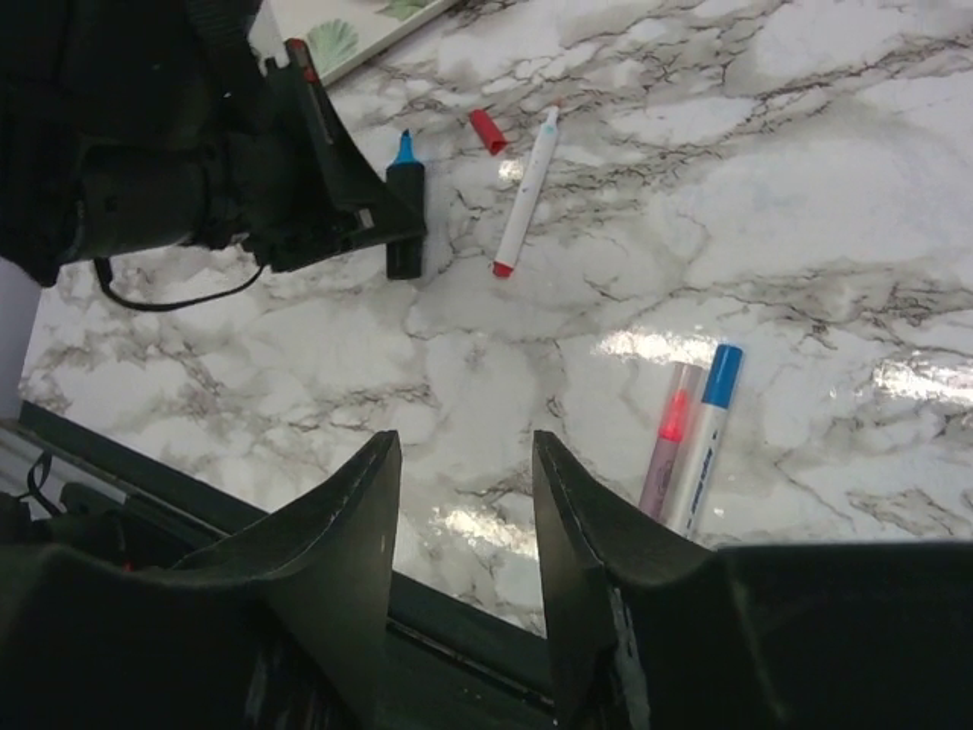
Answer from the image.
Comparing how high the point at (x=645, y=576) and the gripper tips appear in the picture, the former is lower.
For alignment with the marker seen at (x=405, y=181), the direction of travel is left.
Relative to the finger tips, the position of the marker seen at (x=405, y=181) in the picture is higher.
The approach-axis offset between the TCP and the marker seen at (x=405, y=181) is 258 mm.
